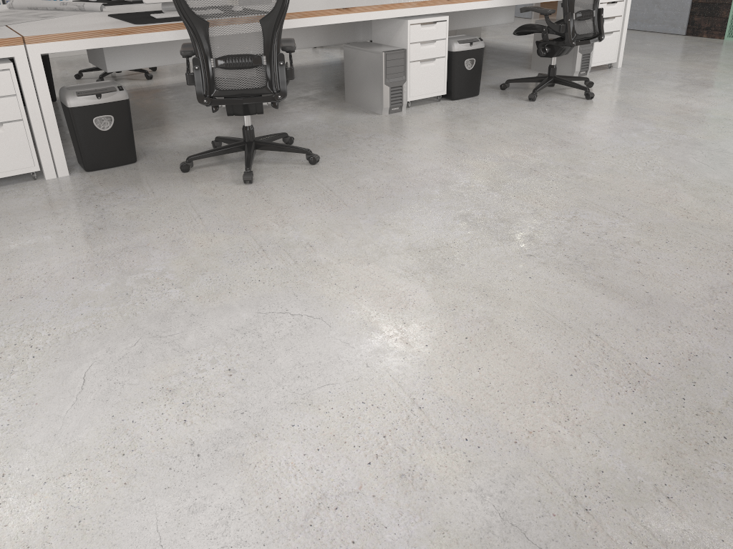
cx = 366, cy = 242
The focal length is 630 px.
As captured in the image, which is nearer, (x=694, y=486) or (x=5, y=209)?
(x=694, y=486)

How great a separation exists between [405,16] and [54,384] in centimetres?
355

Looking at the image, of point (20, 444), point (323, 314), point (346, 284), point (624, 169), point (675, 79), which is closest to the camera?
point (20, 444)

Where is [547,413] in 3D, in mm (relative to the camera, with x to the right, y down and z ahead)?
(499, 471, 1743)

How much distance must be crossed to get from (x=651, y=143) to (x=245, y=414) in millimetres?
3220

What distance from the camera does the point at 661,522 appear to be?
1415 mm

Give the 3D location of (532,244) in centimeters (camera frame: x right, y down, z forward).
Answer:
(70, 1, 269)

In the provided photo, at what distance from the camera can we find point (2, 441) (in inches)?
66.5

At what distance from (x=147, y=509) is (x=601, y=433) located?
1153 mm

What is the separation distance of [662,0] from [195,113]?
6.31m

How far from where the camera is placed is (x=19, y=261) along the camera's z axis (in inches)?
104

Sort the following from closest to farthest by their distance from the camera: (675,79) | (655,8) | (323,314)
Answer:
(323,314) < (675,79) < (655,8)

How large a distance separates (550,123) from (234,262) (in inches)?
107

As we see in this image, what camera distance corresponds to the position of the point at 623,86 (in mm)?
5412

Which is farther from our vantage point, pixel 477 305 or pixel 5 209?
pixel 5 209

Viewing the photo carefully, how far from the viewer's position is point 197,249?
2.72 meters

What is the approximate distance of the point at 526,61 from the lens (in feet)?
21.6

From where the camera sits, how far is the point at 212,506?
148cm

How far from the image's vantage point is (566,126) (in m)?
4.31

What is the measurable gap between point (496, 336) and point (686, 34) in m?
7.43

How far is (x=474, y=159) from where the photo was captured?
3737 mm

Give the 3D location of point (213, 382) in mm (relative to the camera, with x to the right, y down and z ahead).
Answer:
(-457, 420, 1895)

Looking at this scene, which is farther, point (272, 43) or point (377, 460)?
point (272, 43)
